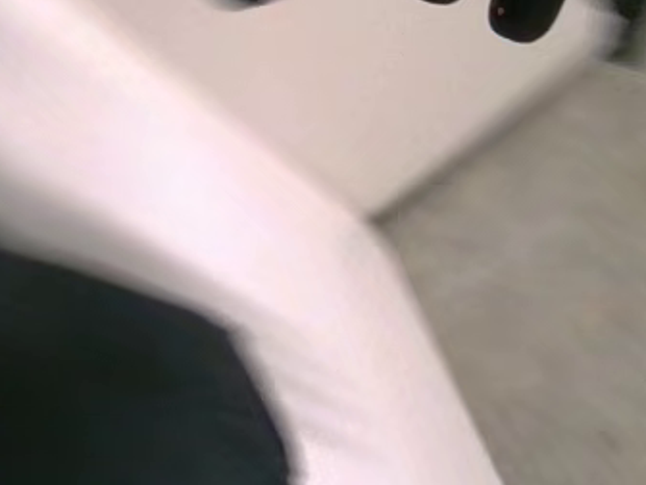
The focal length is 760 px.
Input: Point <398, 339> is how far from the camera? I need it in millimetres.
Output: Approximately 739 mm.
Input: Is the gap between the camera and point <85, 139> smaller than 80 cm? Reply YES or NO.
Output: YES
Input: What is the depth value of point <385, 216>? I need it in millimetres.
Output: It's roughly 936 mm from the lens.
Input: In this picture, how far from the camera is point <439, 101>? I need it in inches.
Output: The depth is 32.8 in.
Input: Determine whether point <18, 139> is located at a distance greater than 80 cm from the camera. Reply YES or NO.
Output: NO
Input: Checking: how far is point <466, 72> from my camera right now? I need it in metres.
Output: Somewhere near 0.819 m.
